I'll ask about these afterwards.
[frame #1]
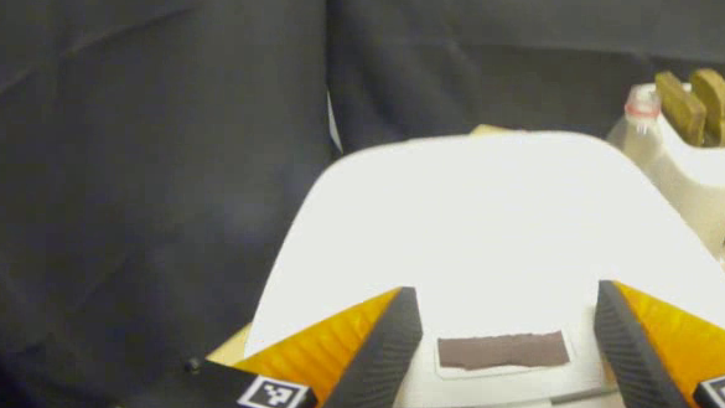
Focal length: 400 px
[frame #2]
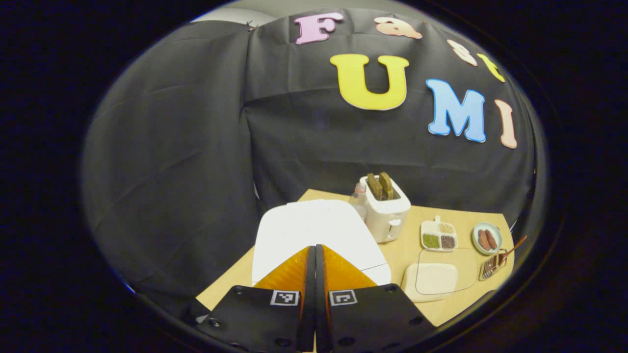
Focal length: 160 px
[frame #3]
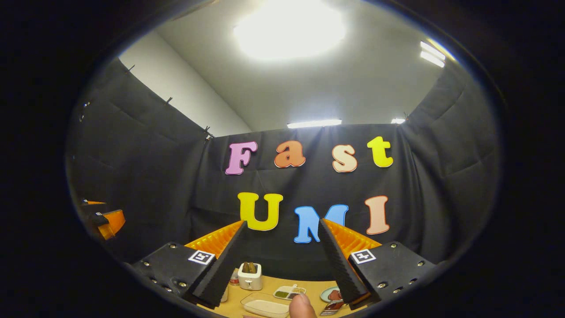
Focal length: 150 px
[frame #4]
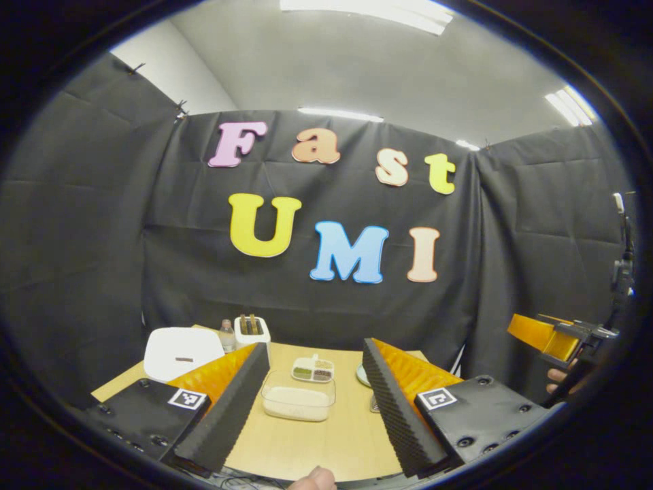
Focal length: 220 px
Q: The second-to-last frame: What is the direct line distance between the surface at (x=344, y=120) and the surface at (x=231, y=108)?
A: 236.0 cm
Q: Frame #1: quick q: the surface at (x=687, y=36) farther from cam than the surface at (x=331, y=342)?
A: Yes
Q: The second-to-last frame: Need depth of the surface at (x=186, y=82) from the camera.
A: 146.5 cm
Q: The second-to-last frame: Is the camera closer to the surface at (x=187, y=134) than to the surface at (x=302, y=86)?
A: Yes
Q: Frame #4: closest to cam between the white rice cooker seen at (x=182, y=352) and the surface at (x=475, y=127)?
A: The white rice cooker seen at (x=182, y=352)
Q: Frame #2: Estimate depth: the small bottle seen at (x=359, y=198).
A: 49.9 cm
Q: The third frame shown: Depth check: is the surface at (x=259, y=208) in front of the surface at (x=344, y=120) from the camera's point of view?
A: Yes
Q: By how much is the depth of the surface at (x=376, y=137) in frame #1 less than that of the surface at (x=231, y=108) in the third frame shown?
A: 155.4 cm
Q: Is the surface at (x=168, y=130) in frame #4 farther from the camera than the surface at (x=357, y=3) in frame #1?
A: Yes
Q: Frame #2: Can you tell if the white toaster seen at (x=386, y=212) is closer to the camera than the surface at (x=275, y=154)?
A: Yes
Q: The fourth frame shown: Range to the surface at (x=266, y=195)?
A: 106.2 cm
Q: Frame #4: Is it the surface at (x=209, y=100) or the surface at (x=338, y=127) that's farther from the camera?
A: The surface at (x=209, y=100)
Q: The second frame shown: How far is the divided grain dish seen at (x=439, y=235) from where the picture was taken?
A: 43.3 cm
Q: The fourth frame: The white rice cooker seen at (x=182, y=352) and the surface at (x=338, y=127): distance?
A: 141.5 cm
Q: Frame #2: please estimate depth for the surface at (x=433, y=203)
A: 69.1 cm
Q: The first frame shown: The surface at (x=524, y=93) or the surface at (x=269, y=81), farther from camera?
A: The surface at (x=269, y=81)
